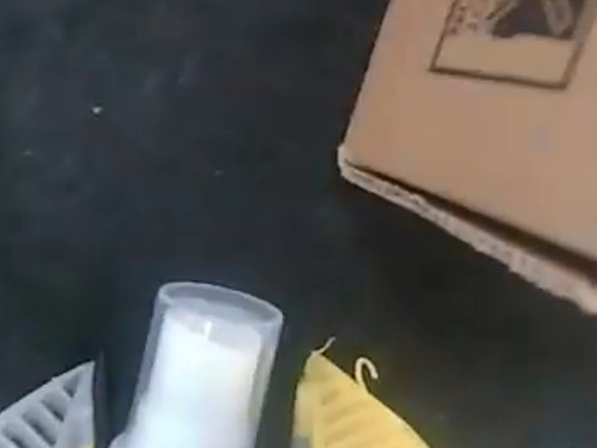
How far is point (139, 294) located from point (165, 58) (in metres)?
0.042

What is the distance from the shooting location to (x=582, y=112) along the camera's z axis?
0.087 metres

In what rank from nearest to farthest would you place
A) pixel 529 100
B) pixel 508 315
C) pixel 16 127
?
pixel 529 100, pixel 16 127, pixel 508 315

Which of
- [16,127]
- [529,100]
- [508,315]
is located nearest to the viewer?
[529,100]

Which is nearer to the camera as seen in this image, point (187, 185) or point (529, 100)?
point (529, 100)

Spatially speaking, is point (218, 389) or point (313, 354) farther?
point (313, 354)

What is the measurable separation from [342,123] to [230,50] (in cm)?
2.5

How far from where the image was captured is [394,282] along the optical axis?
15.6 centimetres

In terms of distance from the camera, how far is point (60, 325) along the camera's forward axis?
0.136 m

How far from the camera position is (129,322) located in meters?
0.141

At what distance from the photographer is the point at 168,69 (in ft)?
0.424

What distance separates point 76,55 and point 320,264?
0.059m

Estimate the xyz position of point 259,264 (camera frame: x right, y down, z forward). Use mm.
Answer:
(-7, 7, 146)

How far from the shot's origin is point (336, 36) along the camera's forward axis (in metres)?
0.138

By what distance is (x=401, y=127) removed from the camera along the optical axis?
12.4 cm

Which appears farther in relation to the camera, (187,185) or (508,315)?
(508,315)

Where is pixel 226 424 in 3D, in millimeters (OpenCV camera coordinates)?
(-11, 31, 117)

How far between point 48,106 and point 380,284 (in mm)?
72

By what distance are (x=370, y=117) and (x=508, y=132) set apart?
0.132 feet

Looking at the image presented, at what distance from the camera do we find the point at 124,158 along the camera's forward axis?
0.131 meters

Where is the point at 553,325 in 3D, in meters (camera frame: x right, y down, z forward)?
(0.052, 0.021, 0.171)

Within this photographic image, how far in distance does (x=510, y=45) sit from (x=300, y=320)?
0.069 meters

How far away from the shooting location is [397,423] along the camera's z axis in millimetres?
116
